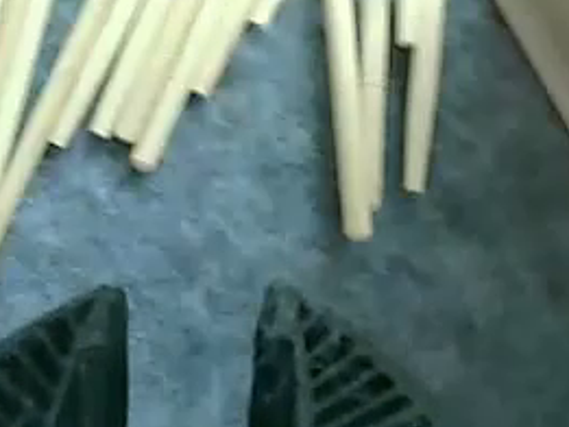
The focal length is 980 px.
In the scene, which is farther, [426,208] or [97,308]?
[426,208]

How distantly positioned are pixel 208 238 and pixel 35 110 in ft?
0.15

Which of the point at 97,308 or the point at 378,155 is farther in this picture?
the point at 378,155

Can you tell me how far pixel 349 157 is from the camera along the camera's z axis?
21.0 centimetres

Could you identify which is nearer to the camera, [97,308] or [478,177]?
[97,308]

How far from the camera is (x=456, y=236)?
8.51 inches

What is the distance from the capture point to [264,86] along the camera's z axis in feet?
0.70

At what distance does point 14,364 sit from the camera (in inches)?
4.37

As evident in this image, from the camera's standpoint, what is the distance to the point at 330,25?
0.21m

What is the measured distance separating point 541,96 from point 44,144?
0.11 m

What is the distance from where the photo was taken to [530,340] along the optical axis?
0.708 feet

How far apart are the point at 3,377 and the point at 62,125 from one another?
10.5 cm

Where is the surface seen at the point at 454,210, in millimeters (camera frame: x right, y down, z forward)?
(36, -1, 217)

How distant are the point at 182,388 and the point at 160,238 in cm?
3.1

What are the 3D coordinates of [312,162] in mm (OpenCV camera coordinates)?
(6, -11, 214)

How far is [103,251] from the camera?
0.21 m

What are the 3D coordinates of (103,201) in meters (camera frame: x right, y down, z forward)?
(-0.039, -0.002, 0.208)

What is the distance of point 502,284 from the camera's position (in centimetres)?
21.6

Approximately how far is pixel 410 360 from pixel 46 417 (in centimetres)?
12.1

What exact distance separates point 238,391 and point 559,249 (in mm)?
75

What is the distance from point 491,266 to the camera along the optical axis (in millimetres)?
216
